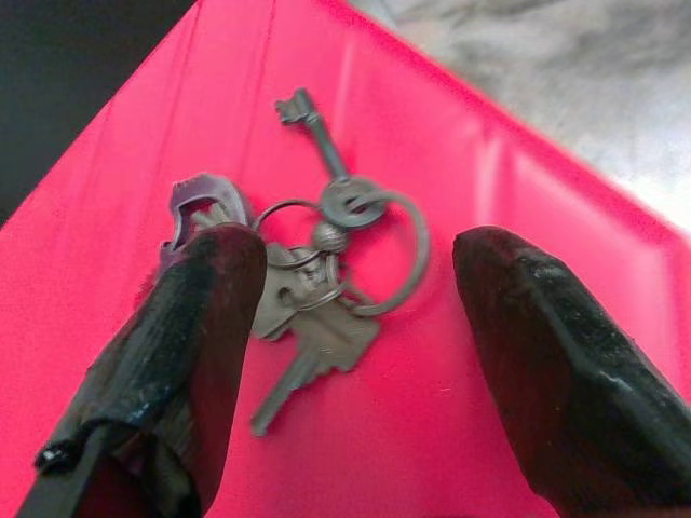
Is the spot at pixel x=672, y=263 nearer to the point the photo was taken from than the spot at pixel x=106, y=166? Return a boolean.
true
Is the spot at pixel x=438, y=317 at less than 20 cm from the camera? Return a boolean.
true
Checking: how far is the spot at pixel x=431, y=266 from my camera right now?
10.9 cm
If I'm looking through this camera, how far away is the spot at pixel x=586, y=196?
10.2 cm
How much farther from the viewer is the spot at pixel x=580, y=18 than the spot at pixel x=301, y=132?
44.0 cm
